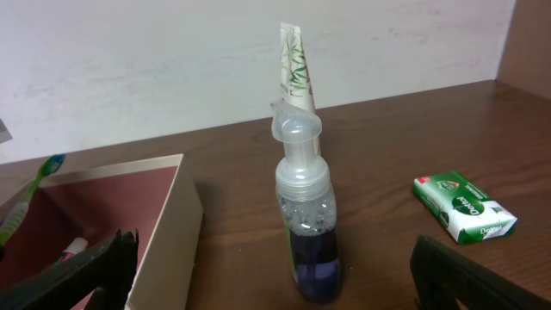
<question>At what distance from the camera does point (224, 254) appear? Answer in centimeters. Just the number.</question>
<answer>31.4</answer>
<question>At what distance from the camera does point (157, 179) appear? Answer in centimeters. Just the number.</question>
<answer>33.8</answer>
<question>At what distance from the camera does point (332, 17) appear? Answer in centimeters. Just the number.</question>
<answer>51.8</answer>
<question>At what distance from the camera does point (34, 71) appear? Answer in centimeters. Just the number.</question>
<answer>51.1</answer>
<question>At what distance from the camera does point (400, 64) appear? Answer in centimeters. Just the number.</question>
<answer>57.8</answer>
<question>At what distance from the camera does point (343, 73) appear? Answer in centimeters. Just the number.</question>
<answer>57.6</answer>
